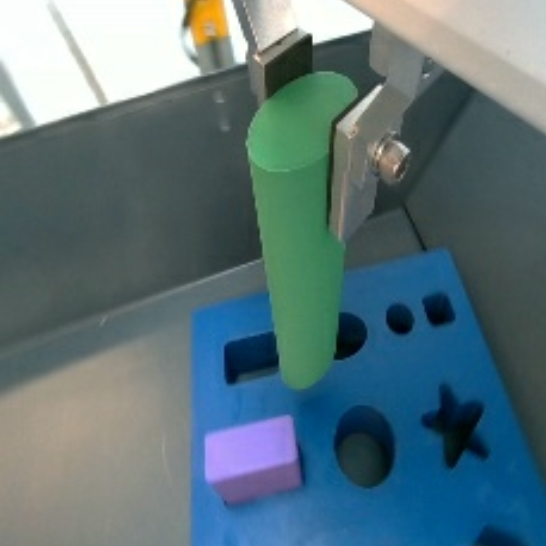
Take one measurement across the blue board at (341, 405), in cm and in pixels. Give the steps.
Physical span ≈ 23.0 cm
Edges: (194, 405), (509, 405)
Apparent span = 509 - 194 = 315 px
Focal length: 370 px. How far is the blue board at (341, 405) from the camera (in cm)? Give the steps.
Depth = focal length * physical span / apparent span = 370 * 23.0 / 315 = 27.0 cm
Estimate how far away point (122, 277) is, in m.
0.370
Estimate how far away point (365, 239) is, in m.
0.404
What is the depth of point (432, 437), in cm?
25.9
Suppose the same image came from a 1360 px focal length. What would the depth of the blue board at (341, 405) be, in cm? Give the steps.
Depth = focal length * physical span / apparent span = 1360 * 23.0 / 315 = 99.3 cm
